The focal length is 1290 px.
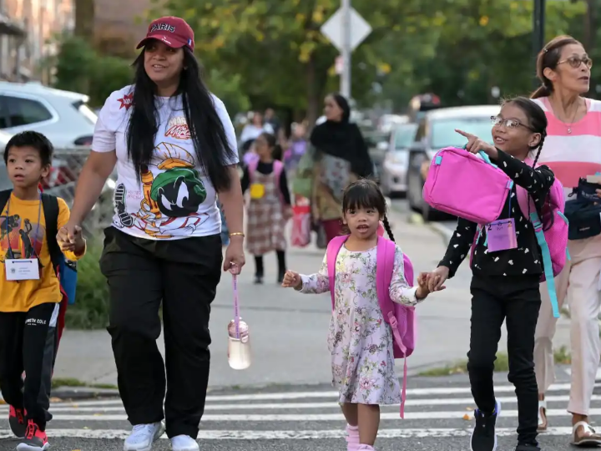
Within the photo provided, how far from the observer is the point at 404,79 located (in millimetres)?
34267

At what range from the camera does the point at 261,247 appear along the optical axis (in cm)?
1254

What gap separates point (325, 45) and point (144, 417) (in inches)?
1004

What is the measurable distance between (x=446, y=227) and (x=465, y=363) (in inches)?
426

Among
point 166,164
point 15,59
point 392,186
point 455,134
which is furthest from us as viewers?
point 15,59

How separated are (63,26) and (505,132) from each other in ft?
162

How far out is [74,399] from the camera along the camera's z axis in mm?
7805

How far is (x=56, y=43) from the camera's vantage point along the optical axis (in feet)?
107

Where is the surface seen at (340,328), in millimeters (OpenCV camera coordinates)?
(164, 418, 5228)

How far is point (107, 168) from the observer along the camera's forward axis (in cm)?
532

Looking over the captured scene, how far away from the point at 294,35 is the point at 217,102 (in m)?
24.8

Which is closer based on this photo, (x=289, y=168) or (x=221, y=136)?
(x=221, y=136)

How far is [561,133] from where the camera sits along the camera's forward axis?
597 cm

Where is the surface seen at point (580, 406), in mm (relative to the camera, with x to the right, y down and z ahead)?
(1277, 824, 5890)

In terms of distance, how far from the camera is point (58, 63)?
98.7 ft

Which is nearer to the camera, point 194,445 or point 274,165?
point 194,445

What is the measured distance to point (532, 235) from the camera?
17.3 feet

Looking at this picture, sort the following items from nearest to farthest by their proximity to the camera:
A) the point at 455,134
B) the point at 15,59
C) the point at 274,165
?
the point at 274,165 → the point at 455,134 → the point at 15,59

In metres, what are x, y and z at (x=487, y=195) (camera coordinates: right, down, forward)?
(0.73, -0.12, 5.03)

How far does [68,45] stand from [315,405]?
76.9ft

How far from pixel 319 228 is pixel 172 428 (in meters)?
10.2

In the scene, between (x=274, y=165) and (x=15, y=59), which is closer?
(x=274, y=165)

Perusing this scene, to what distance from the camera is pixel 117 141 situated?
525 cm
